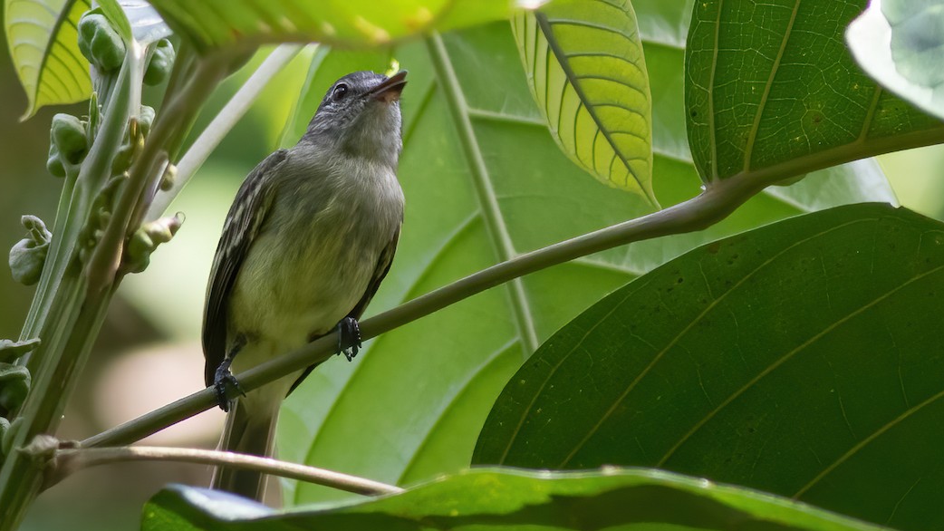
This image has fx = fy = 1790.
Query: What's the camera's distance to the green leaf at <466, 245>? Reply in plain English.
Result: The image puts the green leaf at <466, 245> at a depth of 429 mm.
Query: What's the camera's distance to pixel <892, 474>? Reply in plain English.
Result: The image puts pixel <892, 474> at a depth of 327 mm.
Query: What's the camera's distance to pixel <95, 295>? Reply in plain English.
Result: The image puts pixel <95, 295> at a depth of 312 mm.
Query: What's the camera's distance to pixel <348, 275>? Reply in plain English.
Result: The image puts pixel <348, 275> at a depth of 530 mm.
